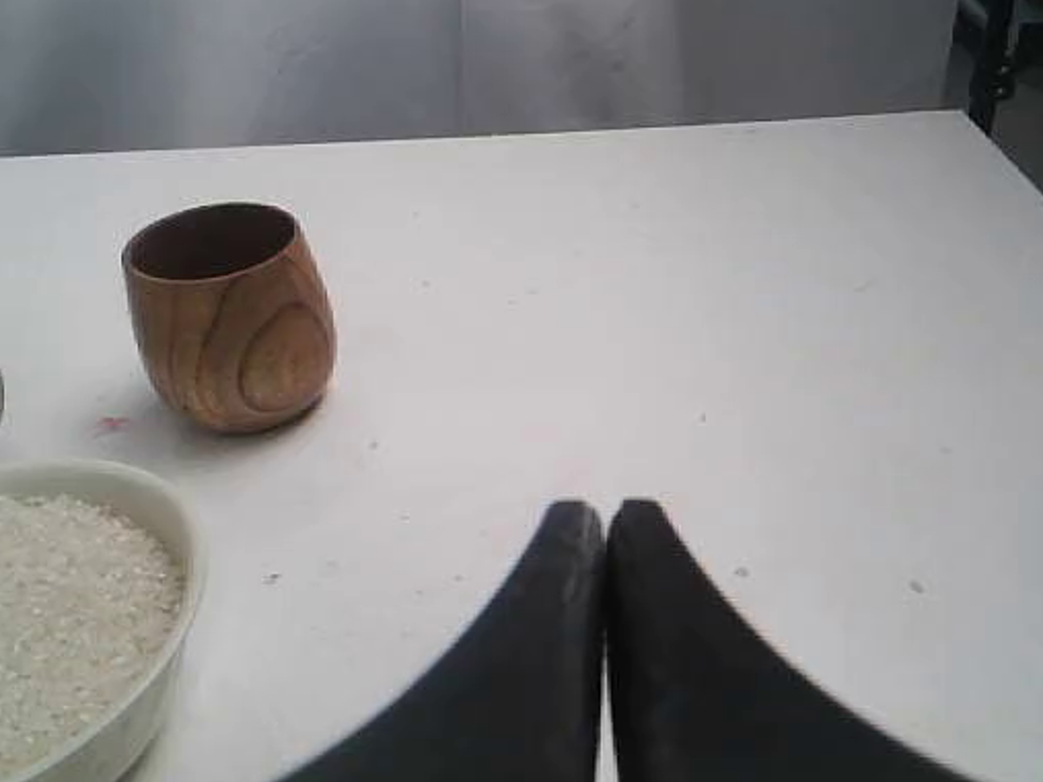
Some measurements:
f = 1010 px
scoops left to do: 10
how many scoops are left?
There are 10 scoops left.
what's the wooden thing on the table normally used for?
It's normally used for holding a drink.
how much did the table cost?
Can't tell from a photo.
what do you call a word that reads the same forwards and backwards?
It's called a palindrome.
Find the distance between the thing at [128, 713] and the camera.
about 255 millimeters
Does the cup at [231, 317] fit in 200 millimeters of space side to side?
yes
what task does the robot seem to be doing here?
It isn't clear, but it may be about to handle the items on the table, as the gripper isn't holding anything yet.
